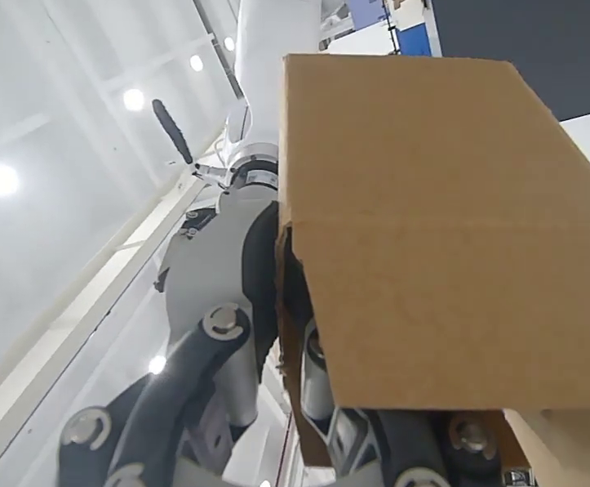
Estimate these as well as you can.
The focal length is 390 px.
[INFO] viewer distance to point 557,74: 0.91 m.
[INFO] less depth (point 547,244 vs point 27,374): Point 547,244.
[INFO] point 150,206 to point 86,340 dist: 2.54 m.
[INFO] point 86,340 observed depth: 4.23 m.
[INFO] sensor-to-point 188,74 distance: 8.00 m.
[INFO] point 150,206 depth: 6.14 m.
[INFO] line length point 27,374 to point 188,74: 6.49 m.
